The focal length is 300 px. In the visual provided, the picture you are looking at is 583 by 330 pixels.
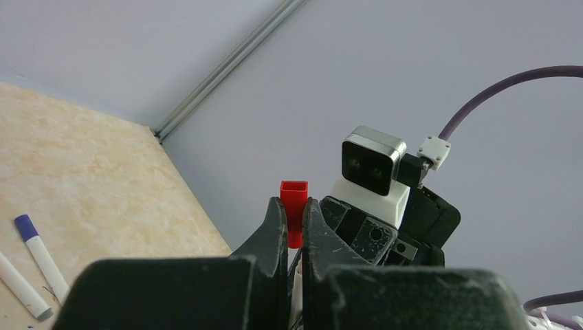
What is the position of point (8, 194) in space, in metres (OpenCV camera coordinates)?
(-0.341, 0.035, 0.348)

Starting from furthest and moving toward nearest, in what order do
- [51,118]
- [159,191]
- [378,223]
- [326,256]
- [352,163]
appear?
[159,191] > [51,118] > [352,163] > [378,223] > [326,256]

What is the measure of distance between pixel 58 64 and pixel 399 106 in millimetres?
678

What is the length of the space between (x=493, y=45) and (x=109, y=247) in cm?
79.7

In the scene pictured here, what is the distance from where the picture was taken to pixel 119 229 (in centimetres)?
44.5

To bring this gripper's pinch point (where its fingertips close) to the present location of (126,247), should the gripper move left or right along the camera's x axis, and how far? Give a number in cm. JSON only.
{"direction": "left", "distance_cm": 24.8}

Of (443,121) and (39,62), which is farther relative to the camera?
(443,121)

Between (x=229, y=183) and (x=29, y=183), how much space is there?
428 millimetres

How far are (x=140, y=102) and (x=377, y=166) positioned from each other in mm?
686

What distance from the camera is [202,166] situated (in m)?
0.799

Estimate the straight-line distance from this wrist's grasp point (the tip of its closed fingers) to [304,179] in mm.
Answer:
568

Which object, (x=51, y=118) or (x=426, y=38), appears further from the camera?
(x=426, y=38)

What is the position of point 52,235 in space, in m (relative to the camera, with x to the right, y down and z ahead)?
(-0.295, 0.085, 0.356)

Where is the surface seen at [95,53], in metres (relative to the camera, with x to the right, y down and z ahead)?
(-0.381, -0.212, 0.557)

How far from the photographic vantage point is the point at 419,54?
26.29 inches

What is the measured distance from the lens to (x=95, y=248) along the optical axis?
389 mm

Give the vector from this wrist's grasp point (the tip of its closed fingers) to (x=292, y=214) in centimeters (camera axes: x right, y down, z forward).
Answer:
(-0.2, 0.0, -3.2)

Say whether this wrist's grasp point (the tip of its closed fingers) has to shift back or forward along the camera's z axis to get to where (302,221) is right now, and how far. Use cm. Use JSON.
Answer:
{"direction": "back", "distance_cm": 4.1}

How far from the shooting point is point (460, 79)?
0.636m

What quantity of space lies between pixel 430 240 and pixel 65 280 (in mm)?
394

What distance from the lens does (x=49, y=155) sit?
43.7cm

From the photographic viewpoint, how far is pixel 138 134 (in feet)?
2.283

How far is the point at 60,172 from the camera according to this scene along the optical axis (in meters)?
0.432

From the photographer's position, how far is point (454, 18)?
652 mm

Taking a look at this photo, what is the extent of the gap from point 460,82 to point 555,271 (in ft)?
1.332

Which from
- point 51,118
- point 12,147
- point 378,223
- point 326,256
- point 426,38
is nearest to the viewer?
point 326,256
